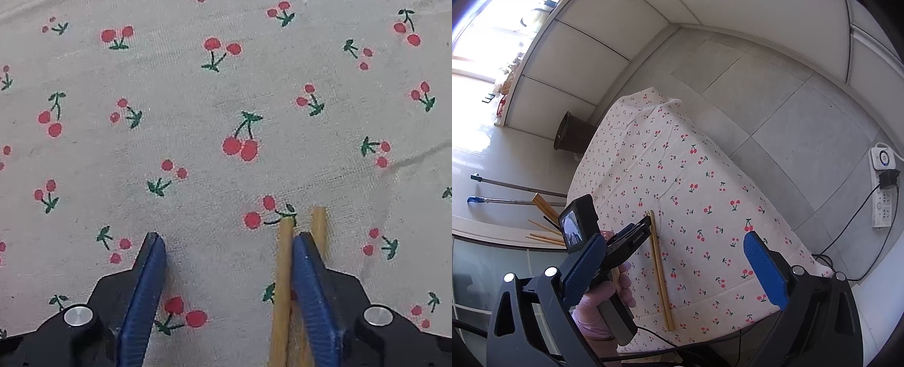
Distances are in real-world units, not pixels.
Straight-line distance, the spot at pixel (262, 261) to the spot at pixel (199, 36): 8.7 cm.
Seen from the camera, of the spot at pixel (406, 164) and the spot at pixel (37, 347) the further one is the spot at pixel (406, 164).
Judging by eye, the spot at pixel (199, 36) is 14.0 cm from the camera.
The depth of the spot at pixel (451, 311) exceeds that of the spot at pixel (133, 357) by 4.3 cm.
From the lens, the spot at pixel (262, 261) is about 12.5 cm away.
Straight-line distance, the spot at pixel (37, 347) to the spot at pixel (451, 311): 13.2 cm.
